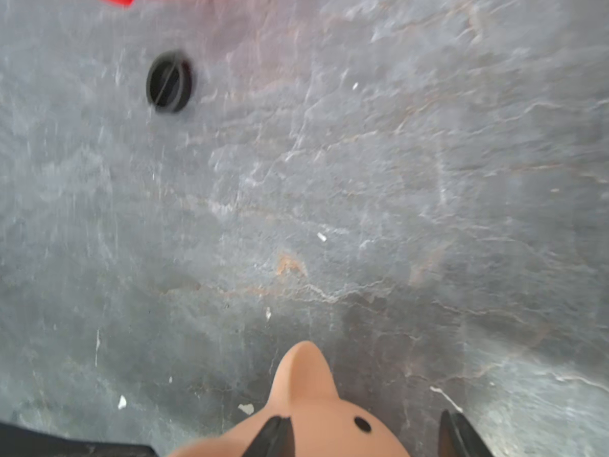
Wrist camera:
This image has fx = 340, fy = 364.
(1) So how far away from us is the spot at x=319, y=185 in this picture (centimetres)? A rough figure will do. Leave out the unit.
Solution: 18
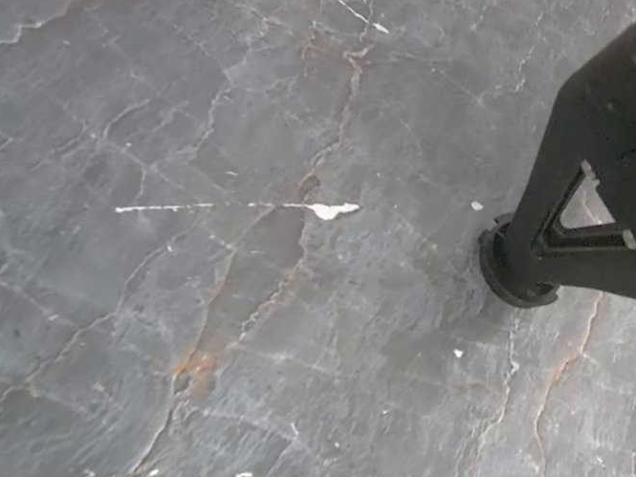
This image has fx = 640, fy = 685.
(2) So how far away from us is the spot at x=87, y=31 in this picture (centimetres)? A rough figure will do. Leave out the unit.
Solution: 23
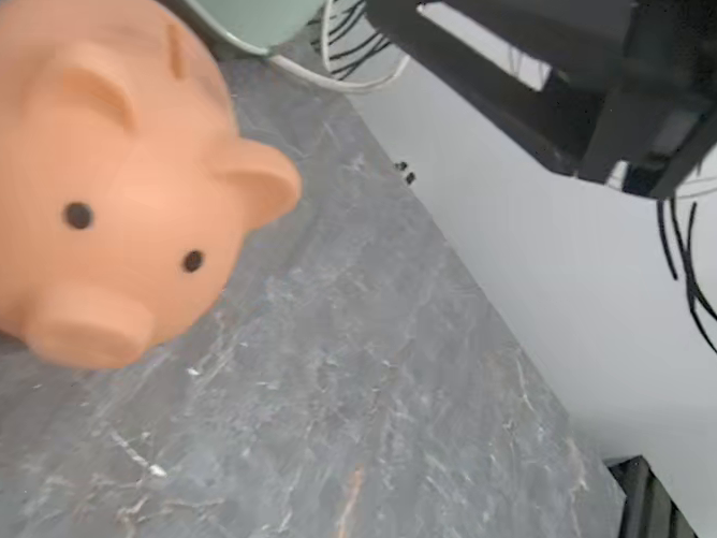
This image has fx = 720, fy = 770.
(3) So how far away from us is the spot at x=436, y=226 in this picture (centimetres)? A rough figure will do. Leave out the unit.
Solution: 55
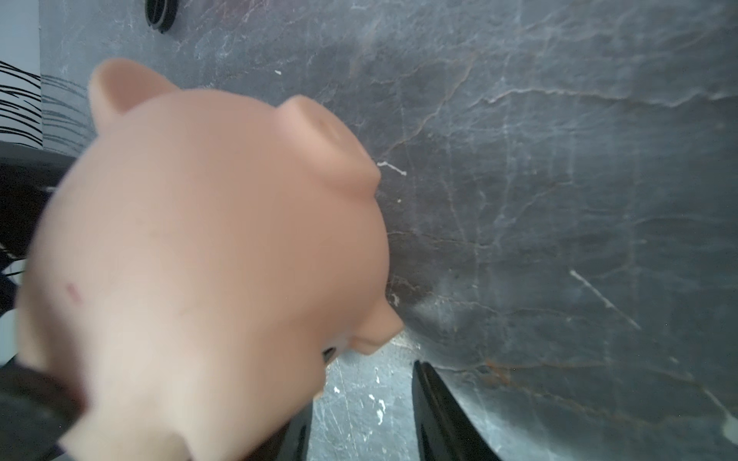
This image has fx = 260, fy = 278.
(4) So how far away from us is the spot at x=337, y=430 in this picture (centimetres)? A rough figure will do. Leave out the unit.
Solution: 14
